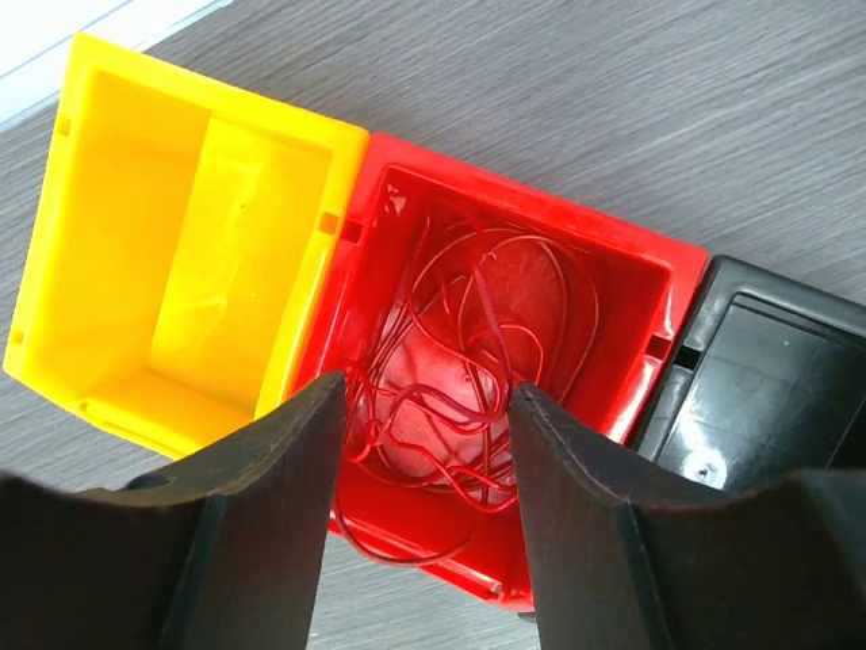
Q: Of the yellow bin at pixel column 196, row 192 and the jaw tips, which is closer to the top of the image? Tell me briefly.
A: The yellow bin at pixel column 196, row 192 is closer to the top edge than the jaw tips.
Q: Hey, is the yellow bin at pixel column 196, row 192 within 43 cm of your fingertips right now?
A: yes
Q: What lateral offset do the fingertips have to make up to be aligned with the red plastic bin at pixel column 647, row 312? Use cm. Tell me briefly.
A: 7.7 cm to the right, approximately.
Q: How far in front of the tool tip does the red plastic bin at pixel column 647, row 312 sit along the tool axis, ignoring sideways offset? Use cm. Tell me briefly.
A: Around 4.1 cm to go.
